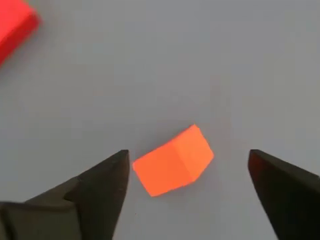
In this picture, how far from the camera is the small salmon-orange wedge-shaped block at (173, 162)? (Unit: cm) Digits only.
13.8
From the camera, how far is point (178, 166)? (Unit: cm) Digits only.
13.7
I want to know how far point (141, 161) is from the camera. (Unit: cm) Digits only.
15.1
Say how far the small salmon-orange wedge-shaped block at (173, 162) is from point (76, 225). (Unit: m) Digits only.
0.086
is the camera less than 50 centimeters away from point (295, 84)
yes
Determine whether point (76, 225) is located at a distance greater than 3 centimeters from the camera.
yes
